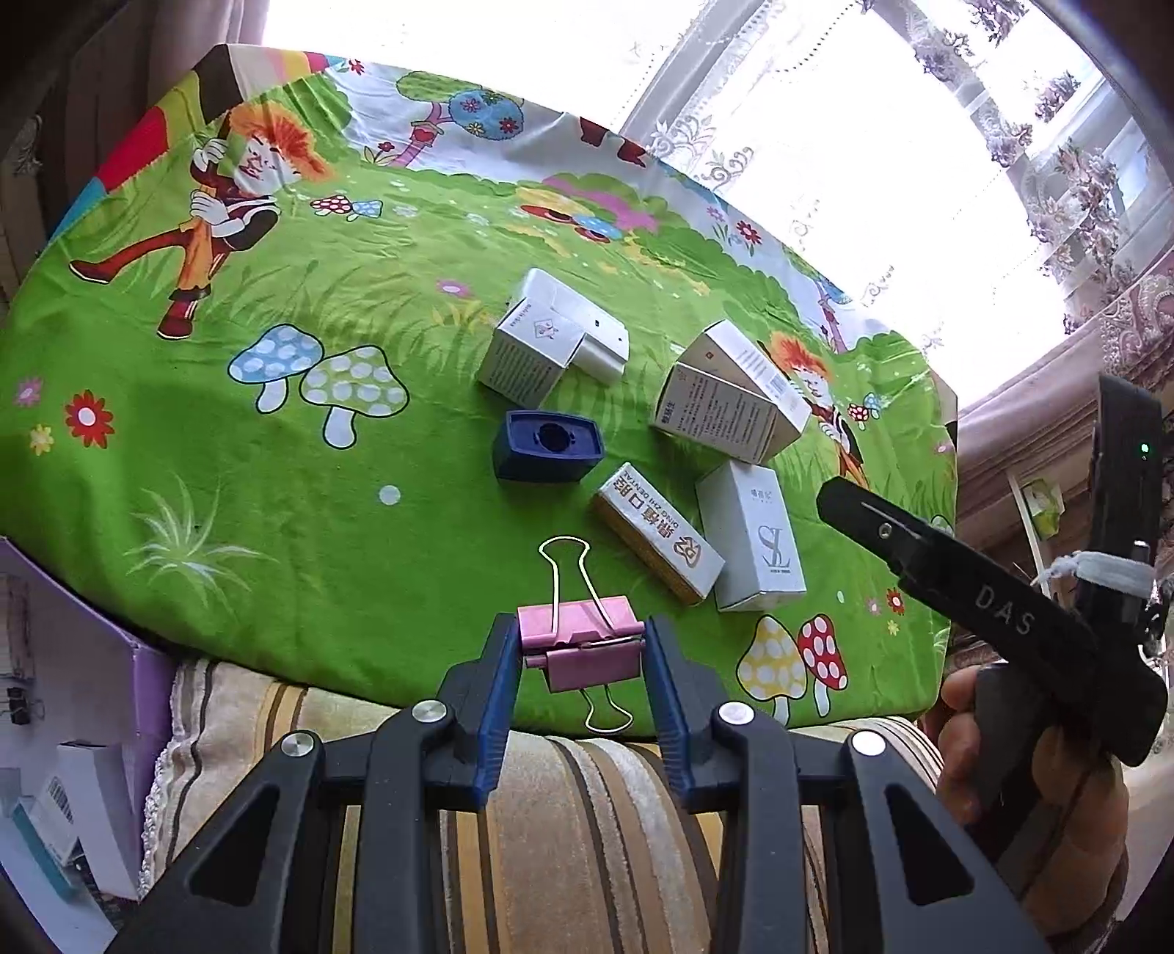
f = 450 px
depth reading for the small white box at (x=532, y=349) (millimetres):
213
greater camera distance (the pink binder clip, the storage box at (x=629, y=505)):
storage box
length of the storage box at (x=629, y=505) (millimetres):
78
